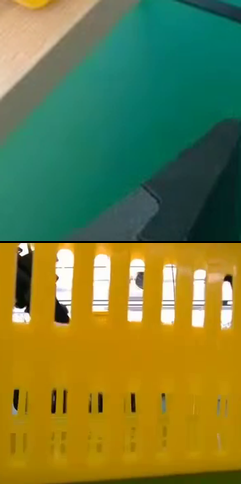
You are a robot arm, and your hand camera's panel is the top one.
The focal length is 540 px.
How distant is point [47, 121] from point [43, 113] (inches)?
The distance is about 0.3 inches.

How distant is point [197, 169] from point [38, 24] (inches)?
The distance is about 4.6 inches.

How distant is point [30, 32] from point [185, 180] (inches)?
The distance is about 4.7 inches.

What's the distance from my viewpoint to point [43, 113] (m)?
The depth is 0.396 metres.

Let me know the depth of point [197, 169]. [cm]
The depth is 8.2 centimetres.

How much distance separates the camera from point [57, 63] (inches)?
7.1 inches, roughly.

